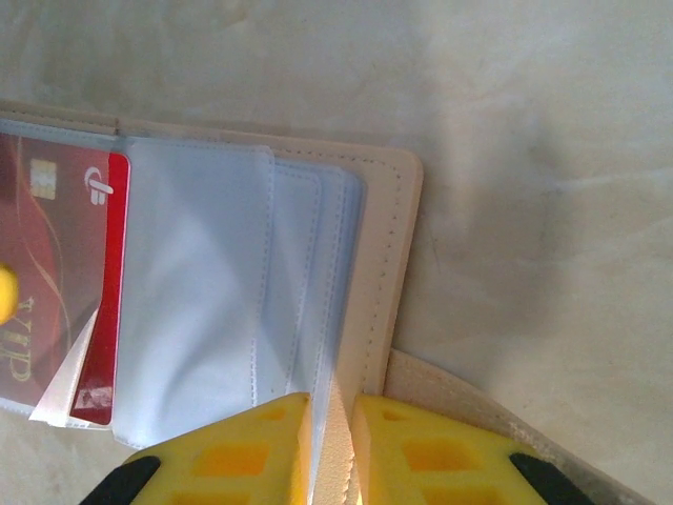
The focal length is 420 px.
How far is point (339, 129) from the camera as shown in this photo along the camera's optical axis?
0.094 m

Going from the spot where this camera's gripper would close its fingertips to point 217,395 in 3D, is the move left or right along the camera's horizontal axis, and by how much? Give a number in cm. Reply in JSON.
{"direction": "left", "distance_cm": 3.3}

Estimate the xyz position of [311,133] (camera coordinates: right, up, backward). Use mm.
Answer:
(-6, 29, -98)

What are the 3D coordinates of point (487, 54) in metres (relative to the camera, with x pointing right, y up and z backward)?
(0.028, 0.037, -0.075)

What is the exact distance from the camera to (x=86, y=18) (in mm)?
150

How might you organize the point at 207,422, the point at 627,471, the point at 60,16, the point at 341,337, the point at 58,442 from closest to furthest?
the point at 627,471 < the point at 341,337 < the point at 207,422 < the point at 60,16 < the point at 58,442

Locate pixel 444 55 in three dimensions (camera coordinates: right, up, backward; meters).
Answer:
(0.021, 0.039, -0.079)

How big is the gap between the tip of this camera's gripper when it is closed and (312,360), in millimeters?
13

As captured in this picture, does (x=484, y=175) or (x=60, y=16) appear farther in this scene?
(x=60, y=16)

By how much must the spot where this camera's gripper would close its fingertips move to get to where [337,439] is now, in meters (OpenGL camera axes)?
(-0.001, -0.006, 0.000)

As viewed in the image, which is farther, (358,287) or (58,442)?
(58,442)

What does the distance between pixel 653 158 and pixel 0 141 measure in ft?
0.580

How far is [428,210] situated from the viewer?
0.274 feet

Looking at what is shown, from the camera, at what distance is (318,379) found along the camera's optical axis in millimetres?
95

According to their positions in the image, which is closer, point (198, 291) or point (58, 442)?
point (198, 291)

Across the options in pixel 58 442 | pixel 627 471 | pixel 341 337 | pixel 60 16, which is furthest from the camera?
pixel 58 442

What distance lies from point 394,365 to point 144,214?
0.268ft

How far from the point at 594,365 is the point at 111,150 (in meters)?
0.130

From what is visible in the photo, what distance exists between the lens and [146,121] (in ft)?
0.440

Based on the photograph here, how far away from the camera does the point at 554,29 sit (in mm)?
69

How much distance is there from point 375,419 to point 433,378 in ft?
0.049

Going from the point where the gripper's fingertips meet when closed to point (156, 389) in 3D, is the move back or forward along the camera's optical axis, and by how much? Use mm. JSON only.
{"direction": "forward", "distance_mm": 29}

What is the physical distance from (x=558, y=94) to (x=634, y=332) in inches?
1.62

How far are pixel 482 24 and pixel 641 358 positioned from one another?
0.064m

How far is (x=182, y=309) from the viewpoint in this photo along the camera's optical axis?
0.377ft

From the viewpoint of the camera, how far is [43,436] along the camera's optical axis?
20.1 cm

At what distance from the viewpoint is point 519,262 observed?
0.075 metres
